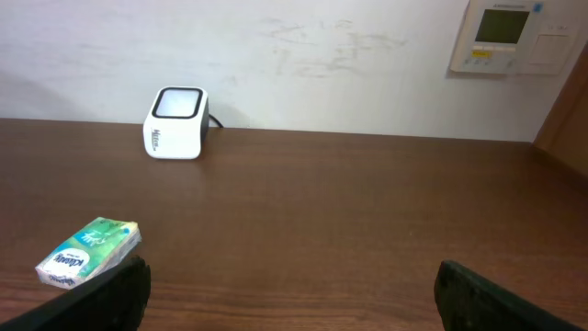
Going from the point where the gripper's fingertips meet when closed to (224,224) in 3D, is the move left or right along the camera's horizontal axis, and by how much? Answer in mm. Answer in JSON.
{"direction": "left", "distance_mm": 81}

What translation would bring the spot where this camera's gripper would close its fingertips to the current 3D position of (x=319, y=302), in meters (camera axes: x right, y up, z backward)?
(0.026, -0.094, -0.183)

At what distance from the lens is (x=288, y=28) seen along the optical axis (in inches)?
21.00

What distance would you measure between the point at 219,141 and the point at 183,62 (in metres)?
0.16

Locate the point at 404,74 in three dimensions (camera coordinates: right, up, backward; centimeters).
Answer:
(21.9, 17.3, -57.4)

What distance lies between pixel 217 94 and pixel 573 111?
687mm

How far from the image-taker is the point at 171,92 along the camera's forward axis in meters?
0.53

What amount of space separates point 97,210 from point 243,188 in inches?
7.29

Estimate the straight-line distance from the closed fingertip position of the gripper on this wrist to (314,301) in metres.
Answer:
0.21

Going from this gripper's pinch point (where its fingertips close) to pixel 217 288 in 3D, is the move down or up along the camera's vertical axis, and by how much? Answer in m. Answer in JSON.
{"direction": "down", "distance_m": 0.084}

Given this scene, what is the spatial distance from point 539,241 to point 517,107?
13.89 inches

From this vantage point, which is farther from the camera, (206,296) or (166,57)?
(166,57)

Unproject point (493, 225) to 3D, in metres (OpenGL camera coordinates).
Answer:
(0.268, -0.081, -0.392)

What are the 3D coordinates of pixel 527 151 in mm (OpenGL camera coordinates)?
(492, 27, -614)

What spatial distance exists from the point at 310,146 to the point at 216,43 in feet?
0.84

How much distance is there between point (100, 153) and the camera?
1.642 feet

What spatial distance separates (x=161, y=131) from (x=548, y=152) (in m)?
0.75

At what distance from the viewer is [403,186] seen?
0.47 metres

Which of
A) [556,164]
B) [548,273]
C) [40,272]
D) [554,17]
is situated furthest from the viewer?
[556,164]

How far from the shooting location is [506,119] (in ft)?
2.04

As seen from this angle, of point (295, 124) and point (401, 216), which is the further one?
point (295, 124)

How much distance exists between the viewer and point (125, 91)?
1.935 feet

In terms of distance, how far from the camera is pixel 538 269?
0.33 meters

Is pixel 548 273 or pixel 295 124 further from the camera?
pixel 295 124

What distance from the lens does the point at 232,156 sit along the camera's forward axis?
518 mm

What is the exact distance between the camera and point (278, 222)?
0.37 m

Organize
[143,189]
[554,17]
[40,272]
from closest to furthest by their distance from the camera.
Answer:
1. [40,272]
2. [143,189]
3. [554,17]
